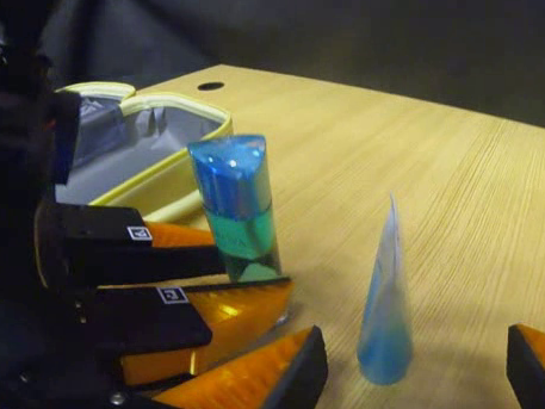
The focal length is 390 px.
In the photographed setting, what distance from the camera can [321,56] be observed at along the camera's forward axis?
629mm

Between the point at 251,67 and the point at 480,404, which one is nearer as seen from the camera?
the point at 480,404

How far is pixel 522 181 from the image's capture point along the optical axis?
0.35 meters

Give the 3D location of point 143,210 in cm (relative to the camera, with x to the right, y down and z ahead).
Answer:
(-11.2, 0.7, 31.4)

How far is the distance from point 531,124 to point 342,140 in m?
0.28

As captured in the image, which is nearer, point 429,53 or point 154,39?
point 429,53

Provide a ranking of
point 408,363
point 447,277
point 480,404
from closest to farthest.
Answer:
1. point 480,404
2. point 408,363
3. point 447,277

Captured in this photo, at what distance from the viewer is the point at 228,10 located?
0.70 meters

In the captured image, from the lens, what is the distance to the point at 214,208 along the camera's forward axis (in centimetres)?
19.8

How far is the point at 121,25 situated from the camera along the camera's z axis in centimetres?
89.8

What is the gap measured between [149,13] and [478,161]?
0.88 m

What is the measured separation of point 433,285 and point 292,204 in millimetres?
163

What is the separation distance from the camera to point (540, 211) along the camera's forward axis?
30.4cm

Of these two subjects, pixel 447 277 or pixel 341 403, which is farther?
pixel 447 277

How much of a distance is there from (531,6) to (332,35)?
0.33 metres

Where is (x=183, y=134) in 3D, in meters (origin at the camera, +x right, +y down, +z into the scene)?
(-0.116, -0.094, 0.466)

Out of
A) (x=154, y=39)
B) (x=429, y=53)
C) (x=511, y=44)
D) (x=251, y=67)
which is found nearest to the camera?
(x=511, y=44)

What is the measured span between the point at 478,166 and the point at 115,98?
53.4cm

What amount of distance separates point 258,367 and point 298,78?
26.02 inches

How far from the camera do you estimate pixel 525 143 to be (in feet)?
1.35

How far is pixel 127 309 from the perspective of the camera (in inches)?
6.14

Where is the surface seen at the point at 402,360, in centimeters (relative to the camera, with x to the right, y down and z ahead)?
(7.0, 10.9, 20.5)

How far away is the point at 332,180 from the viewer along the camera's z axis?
399mm
